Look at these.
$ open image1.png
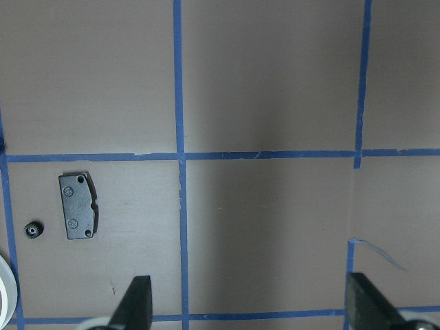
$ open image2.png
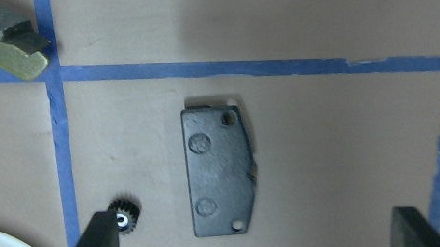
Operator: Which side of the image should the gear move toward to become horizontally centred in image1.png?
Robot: right
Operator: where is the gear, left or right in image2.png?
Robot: left
